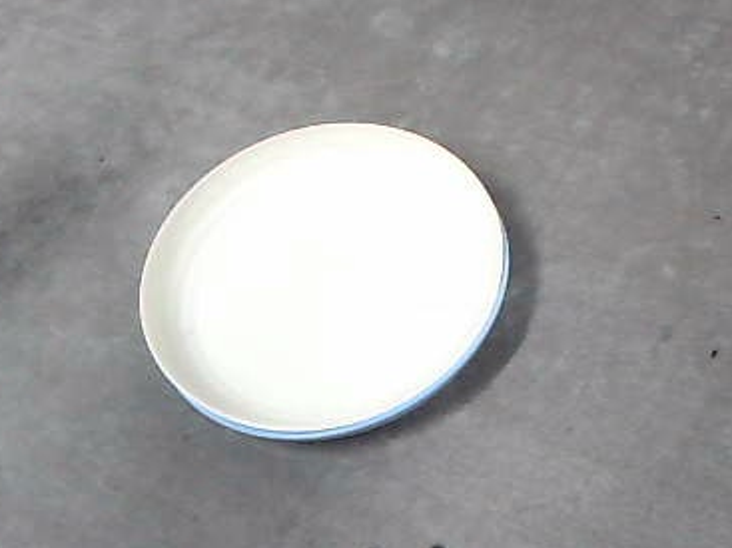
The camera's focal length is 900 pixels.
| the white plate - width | 0.200 m |
